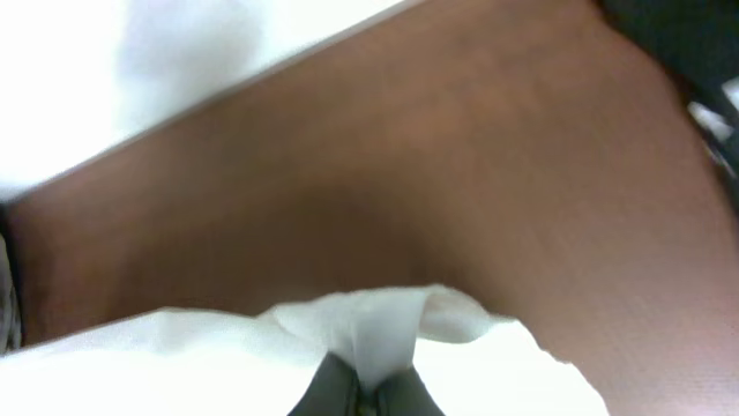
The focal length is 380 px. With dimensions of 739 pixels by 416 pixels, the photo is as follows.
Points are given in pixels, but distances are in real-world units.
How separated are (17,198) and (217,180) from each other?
14.86 inches

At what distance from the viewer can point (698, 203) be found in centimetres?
28.5

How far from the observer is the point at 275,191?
1.352 ft

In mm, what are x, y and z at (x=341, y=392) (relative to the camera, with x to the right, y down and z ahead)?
(-4, 30, 60)

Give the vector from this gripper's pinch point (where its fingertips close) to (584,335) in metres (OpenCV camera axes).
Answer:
(0.177, 0.070, 0.206)

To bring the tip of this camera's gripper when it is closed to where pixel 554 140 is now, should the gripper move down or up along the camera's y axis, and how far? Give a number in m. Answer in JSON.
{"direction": "up", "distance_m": 0.092}

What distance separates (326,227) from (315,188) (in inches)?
1.66

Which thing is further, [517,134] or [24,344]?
[24,344]

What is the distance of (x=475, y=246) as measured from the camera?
33.6 centimetres

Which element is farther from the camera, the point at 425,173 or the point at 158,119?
the point at 158,119

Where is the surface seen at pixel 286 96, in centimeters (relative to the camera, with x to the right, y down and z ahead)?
(-8.9, -12.4, 42.0)

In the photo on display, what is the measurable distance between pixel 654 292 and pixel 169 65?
0.492 meters

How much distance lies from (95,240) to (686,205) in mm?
652

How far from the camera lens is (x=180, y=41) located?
1.191ft

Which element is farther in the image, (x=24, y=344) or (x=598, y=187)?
(x=24, y=344)

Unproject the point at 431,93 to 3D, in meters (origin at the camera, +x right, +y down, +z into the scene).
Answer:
(0.063, -0.110, 0.364)

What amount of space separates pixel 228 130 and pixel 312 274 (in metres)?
0.202

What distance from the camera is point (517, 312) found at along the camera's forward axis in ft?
1.047

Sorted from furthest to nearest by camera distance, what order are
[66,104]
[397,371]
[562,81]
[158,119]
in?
[158,119], [66,104], [562,81], [397,371]

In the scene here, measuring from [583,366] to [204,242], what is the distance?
1.311ft

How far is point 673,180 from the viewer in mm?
291

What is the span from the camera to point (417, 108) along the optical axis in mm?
367

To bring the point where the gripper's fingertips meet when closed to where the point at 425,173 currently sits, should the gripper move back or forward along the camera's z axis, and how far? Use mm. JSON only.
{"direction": "forward", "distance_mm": 262}

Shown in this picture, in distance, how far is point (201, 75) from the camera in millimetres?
420

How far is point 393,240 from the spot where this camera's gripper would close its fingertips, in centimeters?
26.8

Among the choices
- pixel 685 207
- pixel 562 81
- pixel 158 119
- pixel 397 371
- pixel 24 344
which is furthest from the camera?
pixel 24 344

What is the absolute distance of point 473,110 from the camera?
0.348 meters
